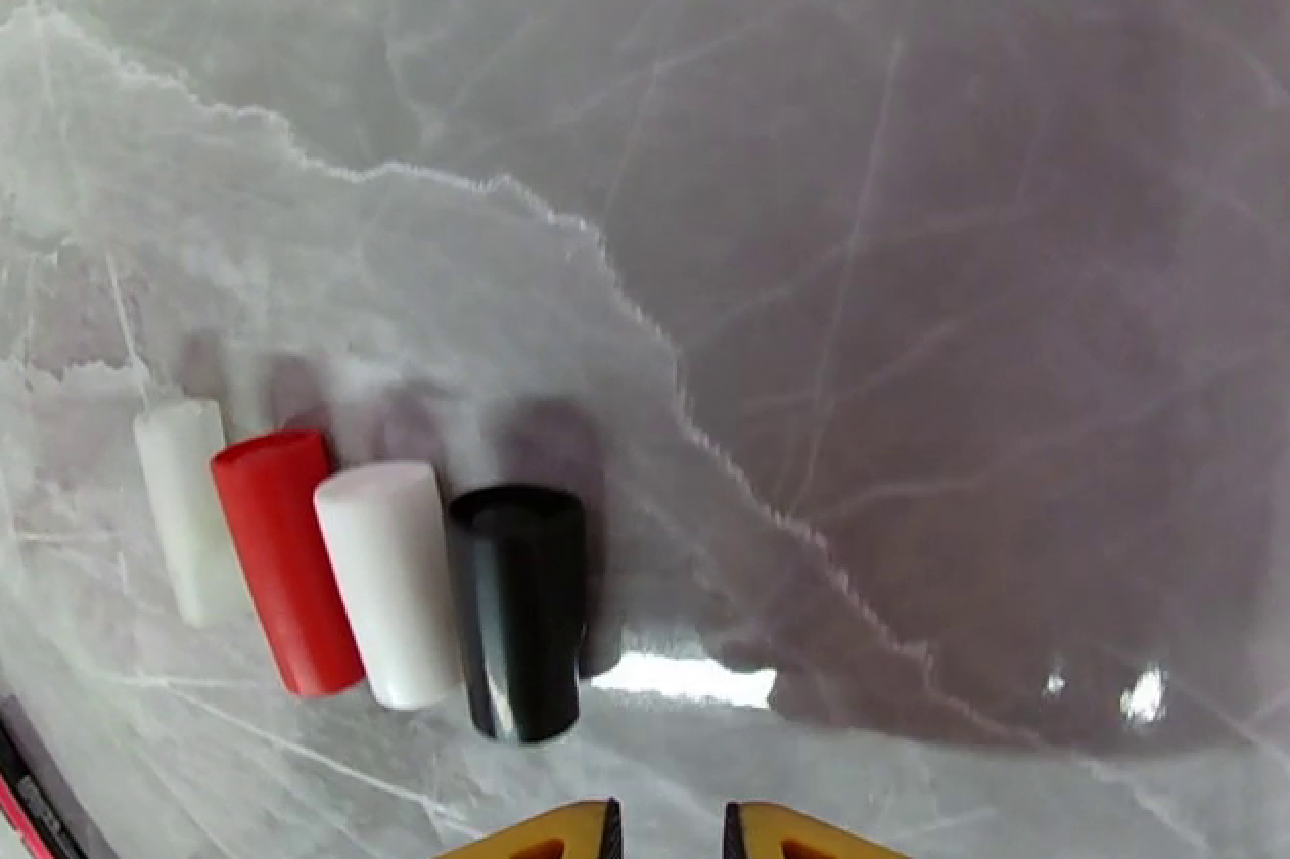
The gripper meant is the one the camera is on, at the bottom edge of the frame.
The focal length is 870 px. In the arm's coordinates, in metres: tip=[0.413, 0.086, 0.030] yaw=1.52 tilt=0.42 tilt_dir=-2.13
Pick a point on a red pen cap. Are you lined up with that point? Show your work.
Red pen cap: at (268, 475)
Where the gripper would land: (741, 737)
Error right in the picture ~ -0.063 m
Error up in the picture ~ 0.034 m
Picture right, in the arm's axes = (cos(yaw), sin(yaw)) = (cos(1.52), sin(1.52)) = (0.051, 0.999)
Picture up, in the arm's axes = (-sin(yaw), cos(yaw)) = (-0.999, 0.051)
Move = error right * picture right + error up * picture up = -0.063 * (0.051, 0.999) + 0.034 * (-0.999, 0.051) = (-0.037, -0.061) m
Target = tip + move = (0.413, 0.086) + (-0.037, -0.061) = (0.376, 0.025) m
Distance to move = sqrt((-0.037)**2 + (-0.061)**2) = 0.071 m
Lined up (within 0.02 m)? 0.071 >= 0.02, so no
